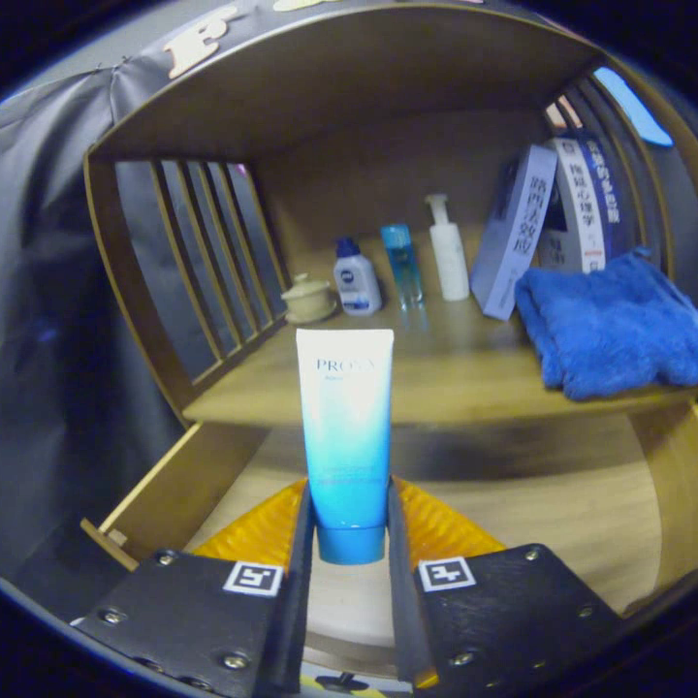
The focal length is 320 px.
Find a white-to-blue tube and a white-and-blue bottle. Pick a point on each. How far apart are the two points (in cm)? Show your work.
White-to-blue tube: pixel (345, 355), depth ≈ 11.3 cm
White-and-blue bottle: pixel (354, 268), depth ≈ 45.0 cm
Gap across the image ≈ 15.6 cm
Depth gap = 45.0 - 11.3 = 33.7 cm
Total distance = √(gap across the image² + depth gap²) = √(15.6² + 33.7²) = 37.1 cm
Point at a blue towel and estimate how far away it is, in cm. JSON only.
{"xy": [620, 335], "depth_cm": 15.8}
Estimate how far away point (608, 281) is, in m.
0.222
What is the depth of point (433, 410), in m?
0.228
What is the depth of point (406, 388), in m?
0.268
